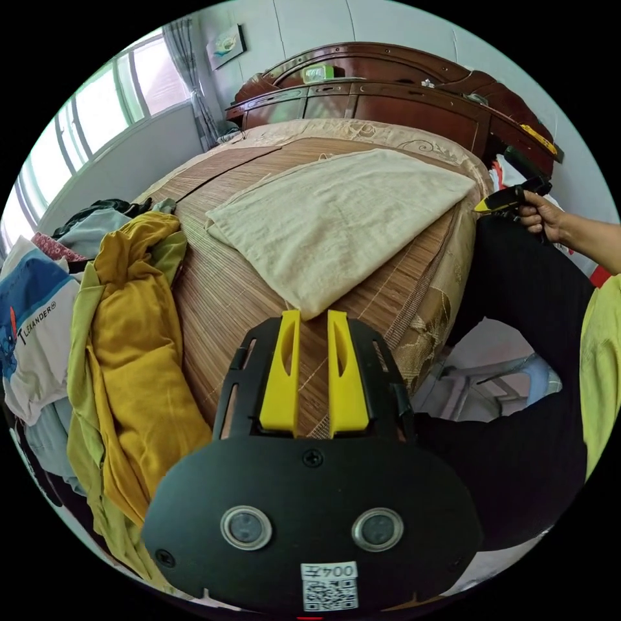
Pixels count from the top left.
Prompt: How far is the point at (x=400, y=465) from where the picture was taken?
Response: Approximately 4 cm.

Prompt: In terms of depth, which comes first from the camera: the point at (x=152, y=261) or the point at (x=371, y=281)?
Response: The point at (x=371, y=281).

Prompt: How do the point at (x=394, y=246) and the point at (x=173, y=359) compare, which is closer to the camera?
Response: The point at (x=173, y=359).

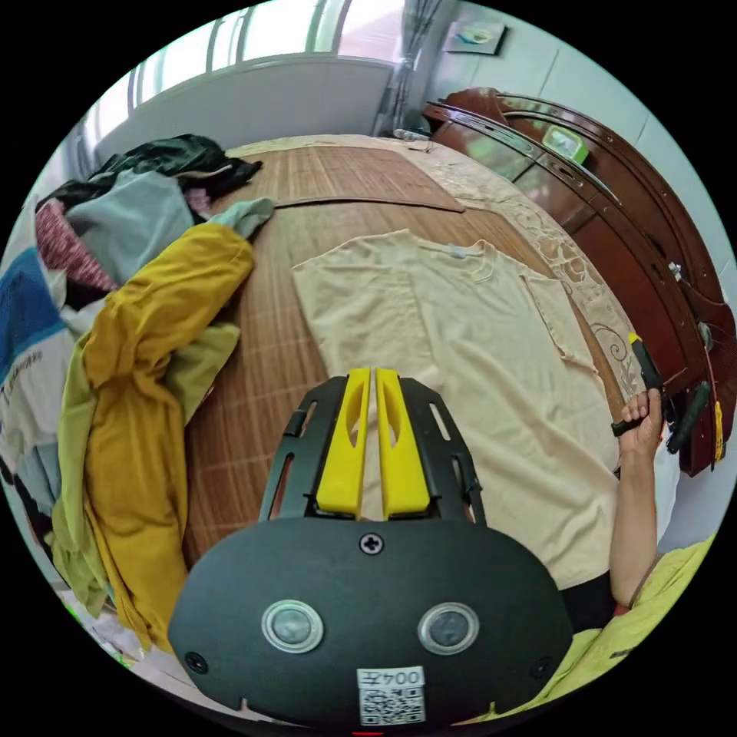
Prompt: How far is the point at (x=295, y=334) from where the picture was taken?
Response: Approximately 32 cm.

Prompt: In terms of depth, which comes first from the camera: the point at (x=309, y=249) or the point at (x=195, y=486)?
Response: The point at (x=195, y=486).

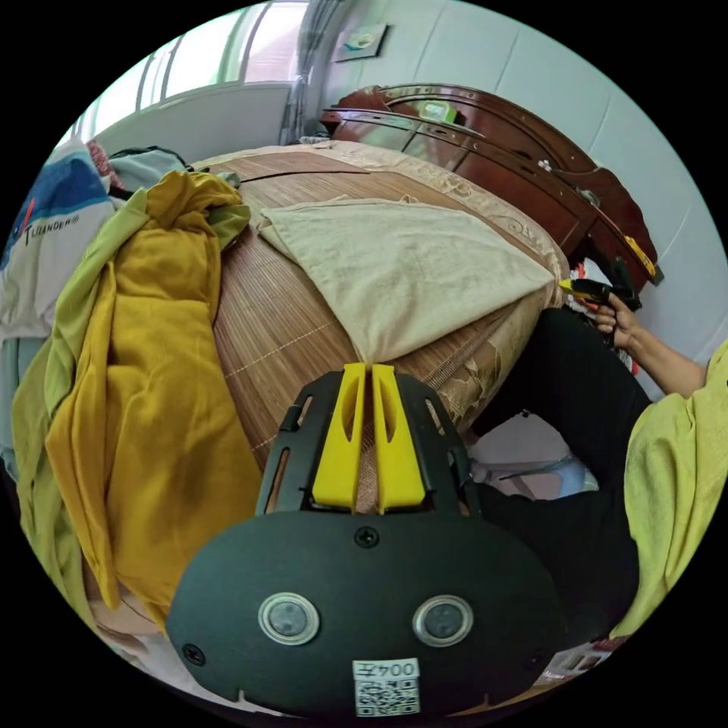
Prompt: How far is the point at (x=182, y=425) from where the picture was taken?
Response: Approximately 10 cm.

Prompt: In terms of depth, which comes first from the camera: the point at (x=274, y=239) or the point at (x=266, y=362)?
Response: The point at (x=266, y=362).

